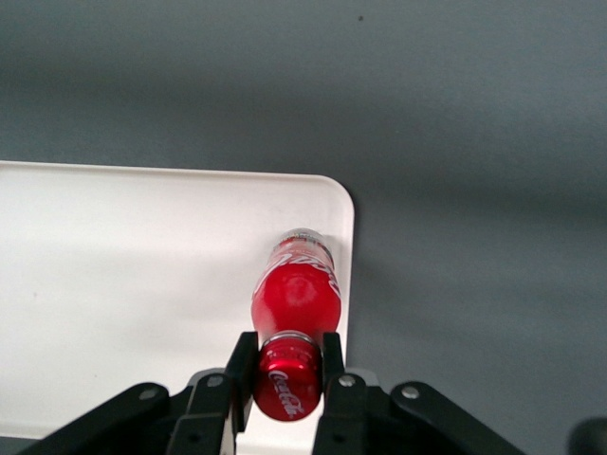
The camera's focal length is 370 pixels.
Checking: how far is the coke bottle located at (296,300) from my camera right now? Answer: 17.6 centimeters.
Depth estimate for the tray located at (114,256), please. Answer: 34.6 centimeters.
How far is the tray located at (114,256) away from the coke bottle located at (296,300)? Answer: 24.7 centimeters.
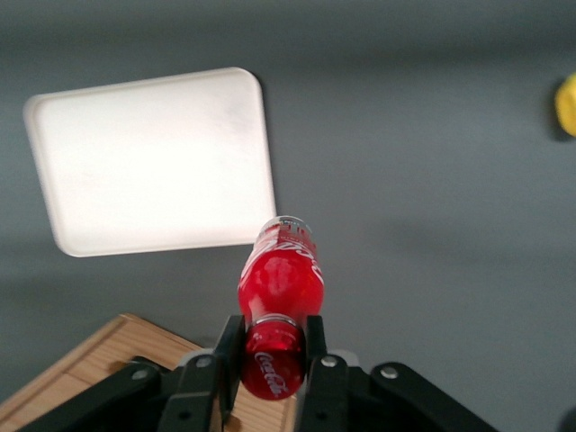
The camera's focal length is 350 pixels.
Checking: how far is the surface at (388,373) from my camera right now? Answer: 10.1 centimeters.
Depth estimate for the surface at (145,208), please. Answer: 56.6 centimeters.
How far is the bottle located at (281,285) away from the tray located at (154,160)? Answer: 44.8 centimeters.
